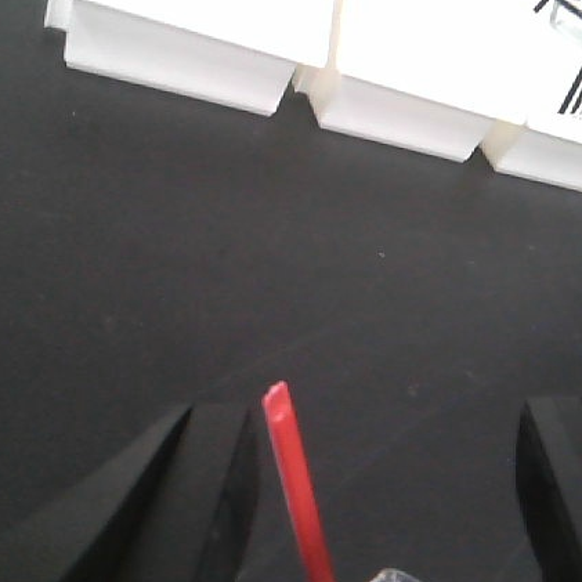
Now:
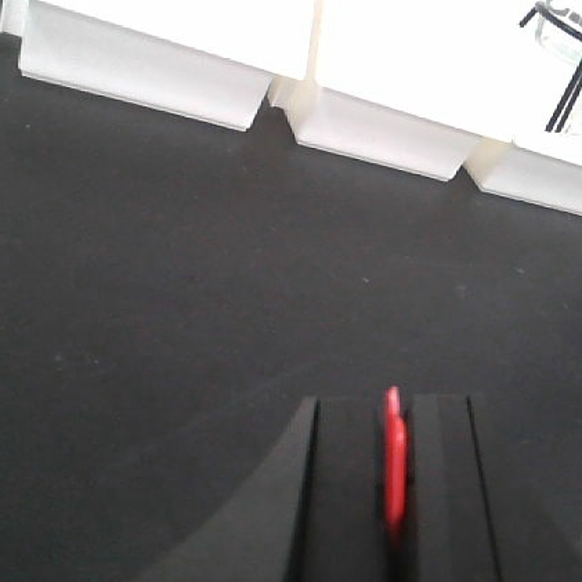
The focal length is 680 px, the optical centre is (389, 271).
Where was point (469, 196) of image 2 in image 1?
[483, 177]
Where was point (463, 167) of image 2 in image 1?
[479, 149]
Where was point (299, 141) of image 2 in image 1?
[321, 125]
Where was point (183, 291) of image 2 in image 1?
[215, 263]
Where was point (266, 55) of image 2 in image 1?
[289, 45]
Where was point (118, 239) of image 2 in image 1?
[156, 217]
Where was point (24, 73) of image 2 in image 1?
[69, 65]
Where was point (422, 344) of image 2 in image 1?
[433, 314]
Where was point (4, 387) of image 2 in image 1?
[63, 344]
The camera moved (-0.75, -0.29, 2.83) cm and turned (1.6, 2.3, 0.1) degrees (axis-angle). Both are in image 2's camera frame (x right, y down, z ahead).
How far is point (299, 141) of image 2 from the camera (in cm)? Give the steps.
Same point in image 1: (321, 125)
Lens distortion: small
Without the rotation = (321, 125) rotated by (-1.6, -2.3, -0.1) degrees = (294, 144)
Parallax in x = 294 - 299 = -5 px, too small to triangulate
Depth by eye ≈ 45.3 cm
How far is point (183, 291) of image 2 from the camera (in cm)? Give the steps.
Same point in image 1: (215, 263)
Lens distortion: small
Without the rotation = (215, 263) rotated by (-1.6, -2.3, -0.1) degrees = (186, 282)
Parallax in y = 282 - 291 = -9 px, too small to triangulate
Depth by eye ≈ 29.8 cm
